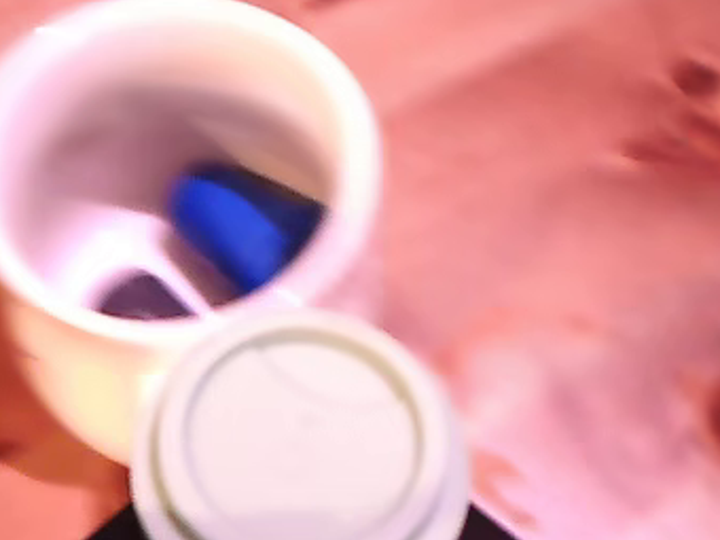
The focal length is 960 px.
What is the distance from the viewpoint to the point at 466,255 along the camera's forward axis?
0.291m

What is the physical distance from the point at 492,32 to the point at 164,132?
0.433 ft

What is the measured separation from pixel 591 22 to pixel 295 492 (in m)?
0.269

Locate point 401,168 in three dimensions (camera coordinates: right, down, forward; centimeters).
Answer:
(1.3, -3.2, 30.3)

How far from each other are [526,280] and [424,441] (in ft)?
0.622

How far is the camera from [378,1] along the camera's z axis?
0.331 meters

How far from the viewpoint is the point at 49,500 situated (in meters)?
0.247

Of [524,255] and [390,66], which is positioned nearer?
[524,255]

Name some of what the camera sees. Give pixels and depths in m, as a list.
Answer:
- coffee capsule [299,464]: 0.102 m

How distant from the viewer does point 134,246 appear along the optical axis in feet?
0.892

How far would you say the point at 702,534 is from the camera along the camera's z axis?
0.856 feet

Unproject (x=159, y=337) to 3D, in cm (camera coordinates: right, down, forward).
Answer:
(-3.8, 1.3, 18.1)

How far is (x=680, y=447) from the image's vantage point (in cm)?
27.1

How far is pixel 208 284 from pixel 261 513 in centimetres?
17.4

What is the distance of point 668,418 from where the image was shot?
0.900 ft

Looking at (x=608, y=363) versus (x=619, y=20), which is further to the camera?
(x=619, y=20)

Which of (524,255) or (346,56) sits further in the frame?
(346,56)

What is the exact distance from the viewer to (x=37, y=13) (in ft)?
1.043
